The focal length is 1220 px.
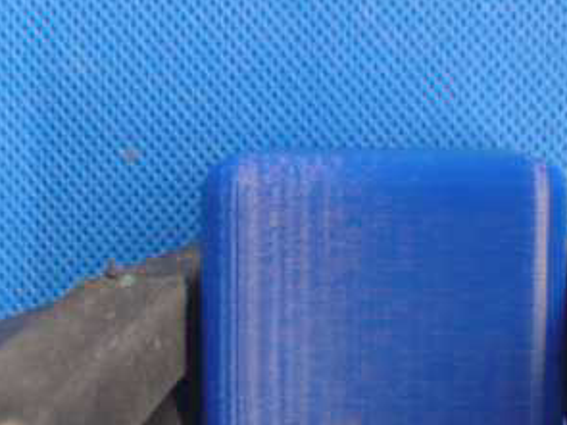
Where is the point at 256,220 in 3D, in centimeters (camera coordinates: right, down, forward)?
(-0.3, 0.1, 13.9)

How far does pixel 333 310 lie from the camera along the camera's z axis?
13.9cm

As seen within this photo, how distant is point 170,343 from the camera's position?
0.459ft

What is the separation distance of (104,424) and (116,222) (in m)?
0.064

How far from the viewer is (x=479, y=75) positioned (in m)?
0.175

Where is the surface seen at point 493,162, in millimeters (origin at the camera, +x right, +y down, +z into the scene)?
(24, -6, 139)

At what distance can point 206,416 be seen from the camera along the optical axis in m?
0.143

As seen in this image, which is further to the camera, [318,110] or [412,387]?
[318,110]

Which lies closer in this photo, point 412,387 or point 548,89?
point 412,387

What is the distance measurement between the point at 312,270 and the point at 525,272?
24mm

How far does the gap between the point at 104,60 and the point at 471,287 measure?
0.224 feet

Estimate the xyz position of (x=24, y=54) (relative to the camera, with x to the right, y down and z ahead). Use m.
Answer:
(-0.037, -0.023, 0.178)

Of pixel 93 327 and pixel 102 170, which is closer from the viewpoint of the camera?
pixel 93 327

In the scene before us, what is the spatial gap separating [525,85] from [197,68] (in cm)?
4.7

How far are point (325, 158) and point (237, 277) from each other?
0.017 meters

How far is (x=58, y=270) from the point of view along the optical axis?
0.181 metres

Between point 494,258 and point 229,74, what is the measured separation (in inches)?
2.21

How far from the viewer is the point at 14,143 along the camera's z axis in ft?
0.589

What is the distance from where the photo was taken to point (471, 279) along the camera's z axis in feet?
0.452

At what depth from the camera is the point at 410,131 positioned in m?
0.176

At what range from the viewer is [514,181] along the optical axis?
0.138 meters
